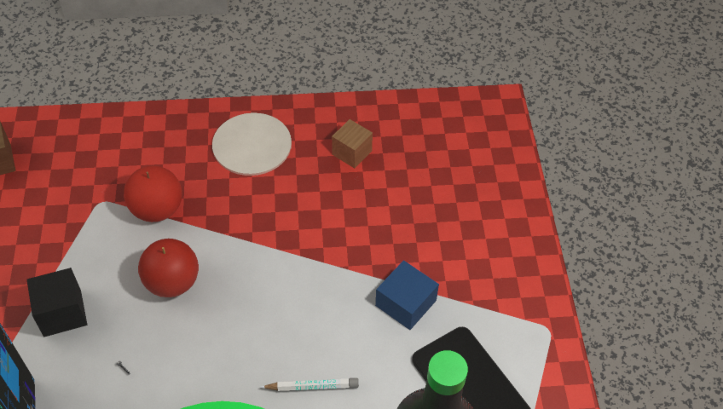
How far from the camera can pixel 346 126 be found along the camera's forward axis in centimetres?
121.5

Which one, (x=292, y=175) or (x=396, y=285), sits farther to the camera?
(x=292, y=175)

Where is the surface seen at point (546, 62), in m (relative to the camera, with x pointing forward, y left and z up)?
(2.640, -0.520, 0.398)

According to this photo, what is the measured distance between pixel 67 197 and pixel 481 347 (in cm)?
54.8

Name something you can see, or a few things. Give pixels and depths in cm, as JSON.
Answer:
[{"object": "block", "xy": [407, 295], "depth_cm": 106.7}, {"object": "coaster", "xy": [251, 144], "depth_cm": 123.8}]

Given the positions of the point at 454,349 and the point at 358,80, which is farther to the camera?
the point at 358,80

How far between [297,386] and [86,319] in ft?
0.855

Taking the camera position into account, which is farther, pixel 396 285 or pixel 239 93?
pixel 239 93

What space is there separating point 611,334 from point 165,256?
4.441ft

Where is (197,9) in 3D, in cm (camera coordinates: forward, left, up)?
(271.0, 47.2, 56.1)

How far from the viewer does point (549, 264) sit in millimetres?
1140

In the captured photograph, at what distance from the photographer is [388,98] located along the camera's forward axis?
1.295 metres

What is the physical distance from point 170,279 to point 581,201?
59.40 inches

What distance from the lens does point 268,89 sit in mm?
2564

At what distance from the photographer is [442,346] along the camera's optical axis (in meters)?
1.063

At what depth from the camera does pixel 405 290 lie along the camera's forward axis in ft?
3.512

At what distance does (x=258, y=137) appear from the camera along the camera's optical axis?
49.00 inches

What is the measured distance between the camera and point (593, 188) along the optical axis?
2.381m
